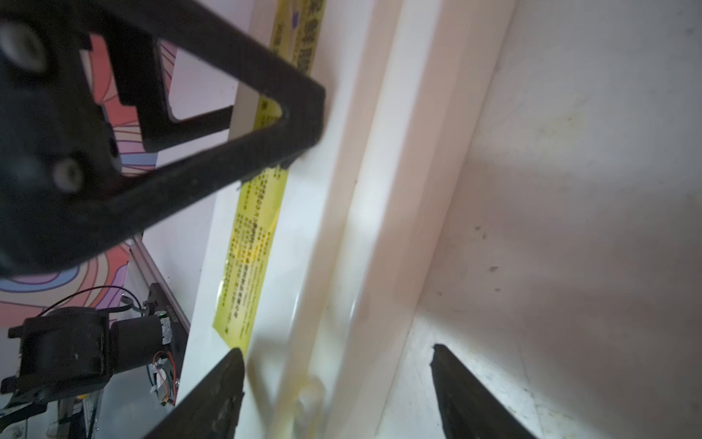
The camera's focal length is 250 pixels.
point (310,321) camera range: 0.095 m.
distance camera to point (127,305): 0.400 m.
point (301,343) z-depth: 0.095 m.
point (361,304) camera distance: 0.092 m.
point (604,168) z distance from camera: 0.106 m.
range point (361,304) to point (301,343): 0.027 m.
point (415,346) depth value: 0.149 m.
